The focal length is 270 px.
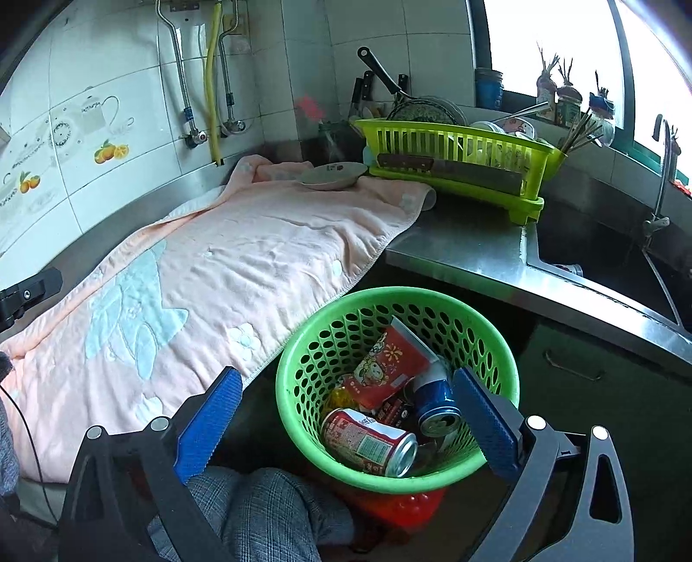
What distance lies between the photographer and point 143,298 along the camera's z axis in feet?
1.15

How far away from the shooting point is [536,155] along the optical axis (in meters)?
0.33

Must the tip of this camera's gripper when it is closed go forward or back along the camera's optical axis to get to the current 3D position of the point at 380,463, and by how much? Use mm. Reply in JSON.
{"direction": "forward", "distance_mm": 111}

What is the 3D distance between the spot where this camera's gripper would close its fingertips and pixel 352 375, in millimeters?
226

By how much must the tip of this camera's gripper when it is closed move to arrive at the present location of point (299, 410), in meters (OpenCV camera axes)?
(-0.052, 0.092, 0.144)

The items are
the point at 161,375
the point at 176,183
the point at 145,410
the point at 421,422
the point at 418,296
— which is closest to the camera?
the point at 145,410

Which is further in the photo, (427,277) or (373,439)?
(427,277)

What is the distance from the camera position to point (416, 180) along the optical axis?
1.627ft

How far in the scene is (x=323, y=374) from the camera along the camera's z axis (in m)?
0.37

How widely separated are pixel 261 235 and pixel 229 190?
0.32 meters

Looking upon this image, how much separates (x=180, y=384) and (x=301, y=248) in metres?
0.26

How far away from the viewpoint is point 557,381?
0.33m

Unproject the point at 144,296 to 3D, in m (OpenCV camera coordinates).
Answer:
(-0.336, 0.003, 0.353)

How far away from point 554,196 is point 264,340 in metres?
0.80

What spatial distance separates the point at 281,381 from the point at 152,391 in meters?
0.15

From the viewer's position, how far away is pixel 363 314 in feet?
1.23

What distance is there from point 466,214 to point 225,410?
52.7 cm

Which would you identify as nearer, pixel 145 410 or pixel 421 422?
pixel 145 410

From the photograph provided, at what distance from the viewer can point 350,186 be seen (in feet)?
1.99

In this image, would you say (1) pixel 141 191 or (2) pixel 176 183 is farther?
(2) pixel 176 183

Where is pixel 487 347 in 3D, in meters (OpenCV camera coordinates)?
(0.178, 0.066, 0.294)

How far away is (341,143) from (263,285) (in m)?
0.58

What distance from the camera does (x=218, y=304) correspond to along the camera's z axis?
1.047 feet

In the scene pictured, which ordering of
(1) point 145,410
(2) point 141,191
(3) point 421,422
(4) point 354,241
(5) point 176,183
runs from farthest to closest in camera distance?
(5) point 176,183, (2) point 141,191, (4) point 354,241, (3) point 421,422, (1) point 145,410

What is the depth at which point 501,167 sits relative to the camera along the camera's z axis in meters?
0.39

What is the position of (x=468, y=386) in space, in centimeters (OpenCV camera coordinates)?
(4.7, 3.6, 9.0)

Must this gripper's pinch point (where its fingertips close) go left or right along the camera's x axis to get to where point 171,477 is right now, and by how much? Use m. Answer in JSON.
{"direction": "left", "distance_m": 0.044}
